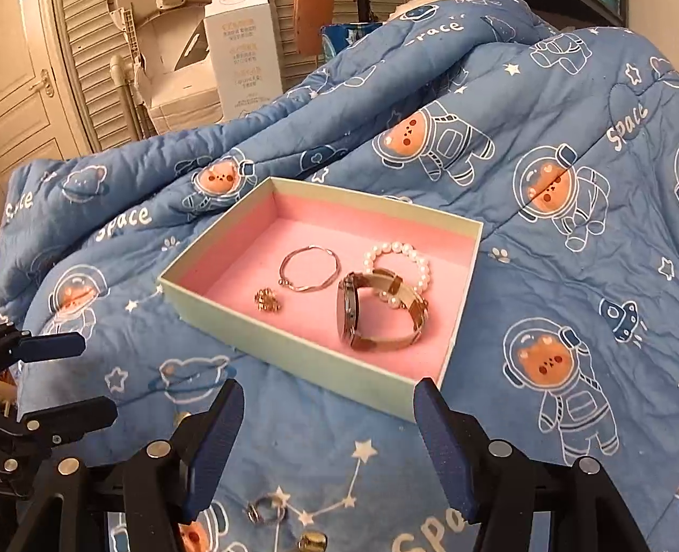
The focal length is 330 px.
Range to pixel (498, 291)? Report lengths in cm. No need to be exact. 25cm.
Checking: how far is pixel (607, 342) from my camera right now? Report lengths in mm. 202mm.
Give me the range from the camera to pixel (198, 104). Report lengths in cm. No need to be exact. 99cm.
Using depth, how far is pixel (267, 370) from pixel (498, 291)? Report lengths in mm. 192mm.
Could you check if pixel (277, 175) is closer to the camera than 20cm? No.
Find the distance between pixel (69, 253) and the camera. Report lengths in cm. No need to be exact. 29cm.
